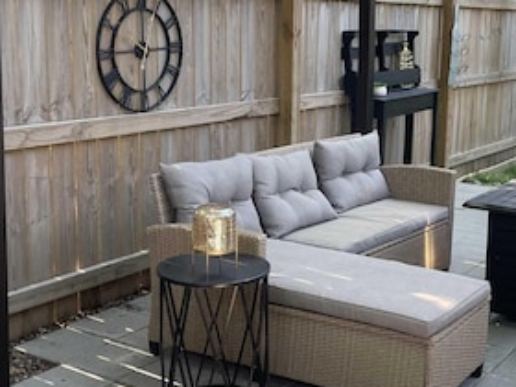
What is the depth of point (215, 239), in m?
3.41
